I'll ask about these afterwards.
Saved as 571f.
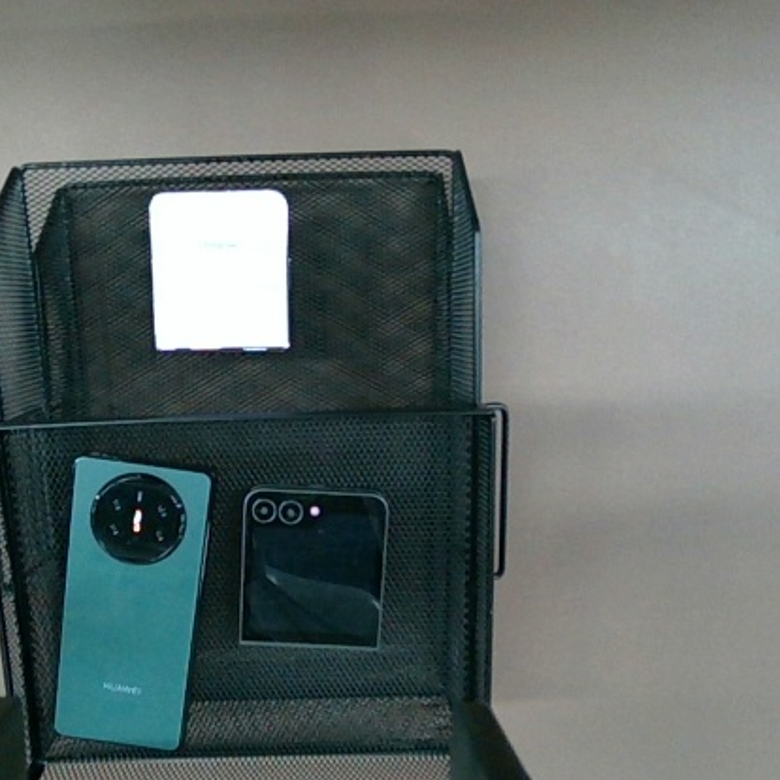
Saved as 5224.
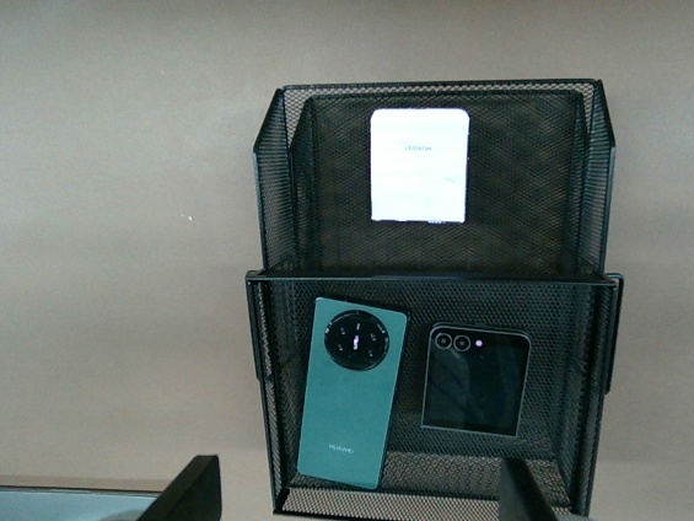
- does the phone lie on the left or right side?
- right
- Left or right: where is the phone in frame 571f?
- left
